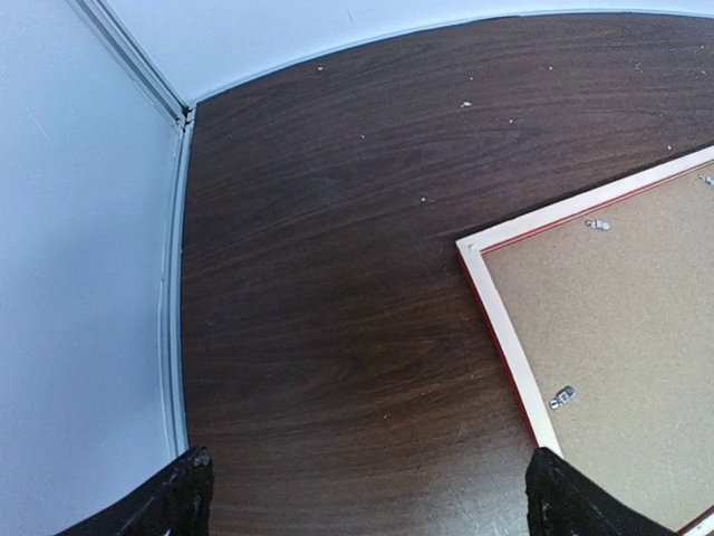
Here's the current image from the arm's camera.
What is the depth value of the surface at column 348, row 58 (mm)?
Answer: Roughly 463 millimetres from the viewpoint.
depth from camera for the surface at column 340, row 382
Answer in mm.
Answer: The surface at column 340, row 382 sits about 312 millimetres away.
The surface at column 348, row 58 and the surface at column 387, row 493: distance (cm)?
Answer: About 52.0 centimetres.
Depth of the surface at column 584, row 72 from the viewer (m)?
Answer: Depth: 0.380 metres.
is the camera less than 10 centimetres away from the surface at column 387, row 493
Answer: No.
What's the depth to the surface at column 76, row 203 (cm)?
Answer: The camera is 30.6 centimetres from the surface at column 76, row 203.
